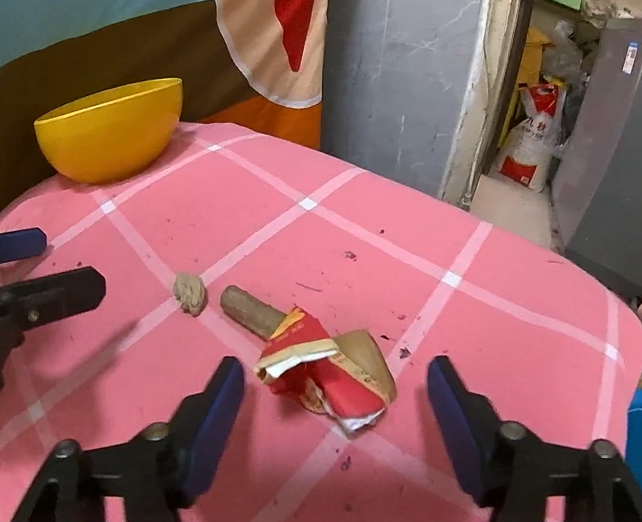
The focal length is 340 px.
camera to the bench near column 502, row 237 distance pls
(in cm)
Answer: ~21.0 cm
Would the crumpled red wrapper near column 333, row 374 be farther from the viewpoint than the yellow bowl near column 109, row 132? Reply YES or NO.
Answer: NO
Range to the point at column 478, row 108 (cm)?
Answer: ~49.6 cm
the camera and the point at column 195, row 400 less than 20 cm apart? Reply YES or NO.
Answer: YES
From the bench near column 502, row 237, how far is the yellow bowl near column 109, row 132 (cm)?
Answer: ~28.8 cm
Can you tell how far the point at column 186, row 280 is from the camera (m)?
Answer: ~0.166 m
